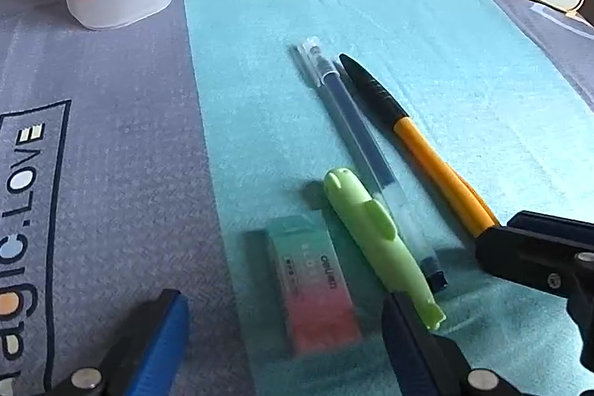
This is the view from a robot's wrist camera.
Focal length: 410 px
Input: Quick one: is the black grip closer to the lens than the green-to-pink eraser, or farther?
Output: farther
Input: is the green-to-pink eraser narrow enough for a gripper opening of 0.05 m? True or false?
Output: True.
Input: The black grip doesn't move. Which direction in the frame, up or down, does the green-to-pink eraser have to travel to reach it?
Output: up
